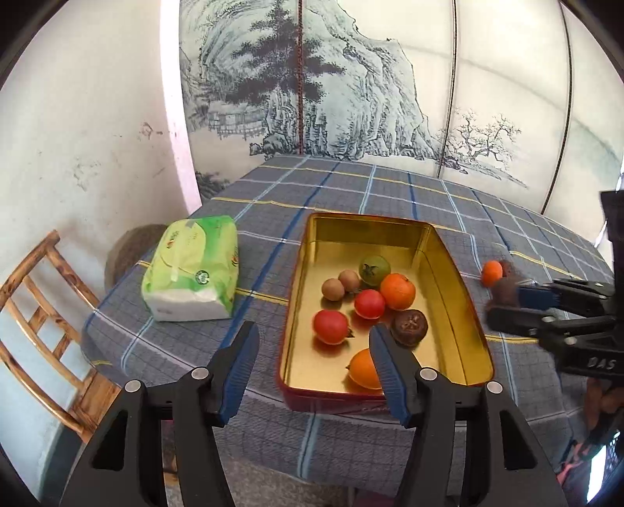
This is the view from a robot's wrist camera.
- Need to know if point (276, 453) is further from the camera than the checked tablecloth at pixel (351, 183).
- no
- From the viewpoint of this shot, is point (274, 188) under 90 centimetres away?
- yes
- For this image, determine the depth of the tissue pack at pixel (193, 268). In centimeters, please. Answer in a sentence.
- Judging by eye, the tissue pack at pixel (193, 268) is 22.5 centimetres from the camera.
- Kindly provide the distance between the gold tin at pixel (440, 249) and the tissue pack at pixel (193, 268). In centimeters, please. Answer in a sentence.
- The distance of the gold tin at pixel (440, 249) from the tissue pack at pixel (193, 268) is about 29.1 centimetres.
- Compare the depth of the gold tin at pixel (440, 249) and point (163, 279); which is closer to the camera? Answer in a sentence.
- Of point (163, 279) and the gold tin at pixel (440, 249), the one nearer the lens is point (163, 279).
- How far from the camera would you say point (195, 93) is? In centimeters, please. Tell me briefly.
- The distance from the camera to point (195, 93) is 66.8 centimetres.
